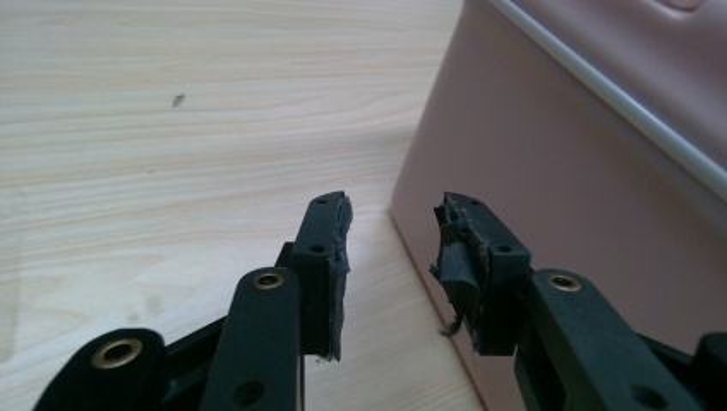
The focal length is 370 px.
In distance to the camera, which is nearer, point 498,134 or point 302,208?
point 498,134

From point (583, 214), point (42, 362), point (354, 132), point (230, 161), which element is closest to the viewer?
point (583, 214)

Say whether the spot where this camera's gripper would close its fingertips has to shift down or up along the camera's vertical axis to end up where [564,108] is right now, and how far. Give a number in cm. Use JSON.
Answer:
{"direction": "up", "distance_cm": 3.4}

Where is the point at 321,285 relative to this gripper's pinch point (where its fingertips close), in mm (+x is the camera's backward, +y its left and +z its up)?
(38, 18, -9)

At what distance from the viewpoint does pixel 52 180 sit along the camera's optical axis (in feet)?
0.627

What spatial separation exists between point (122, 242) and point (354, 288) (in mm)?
114

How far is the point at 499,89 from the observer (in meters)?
0.134

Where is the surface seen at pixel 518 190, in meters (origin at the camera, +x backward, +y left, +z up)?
(-0.131, -0.055, 0.005)

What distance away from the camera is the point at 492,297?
75mm

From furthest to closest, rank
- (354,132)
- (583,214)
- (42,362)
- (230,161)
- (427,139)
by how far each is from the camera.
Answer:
(354,132) → (230,161) → (427,139) → (42,362) → (583,214)

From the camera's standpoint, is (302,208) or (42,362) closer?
(42,362)

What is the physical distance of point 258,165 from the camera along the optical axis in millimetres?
229

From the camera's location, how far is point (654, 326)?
0.283 feet

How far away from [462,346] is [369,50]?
0.933 feet

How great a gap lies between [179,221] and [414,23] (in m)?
0.352

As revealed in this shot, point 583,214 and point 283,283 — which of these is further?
point 583,214

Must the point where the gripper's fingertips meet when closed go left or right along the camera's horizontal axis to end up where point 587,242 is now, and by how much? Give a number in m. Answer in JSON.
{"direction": "right", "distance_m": 0.050}

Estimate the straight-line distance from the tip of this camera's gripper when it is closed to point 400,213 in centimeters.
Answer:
10.2

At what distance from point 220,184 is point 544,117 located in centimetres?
17.1

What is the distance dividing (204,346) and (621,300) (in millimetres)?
96

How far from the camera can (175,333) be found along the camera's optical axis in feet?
0.513

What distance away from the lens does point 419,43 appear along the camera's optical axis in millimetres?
390

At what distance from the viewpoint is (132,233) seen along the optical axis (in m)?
0.182

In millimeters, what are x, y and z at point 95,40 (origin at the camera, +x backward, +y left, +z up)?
(-276, 201, 124)

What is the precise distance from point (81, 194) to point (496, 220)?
20.3 centimetres

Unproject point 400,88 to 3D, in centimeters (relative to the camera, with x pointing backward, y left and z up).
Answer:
(-32.3, -3.2, 10.2)

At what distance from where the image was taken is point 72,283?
6.32 inches
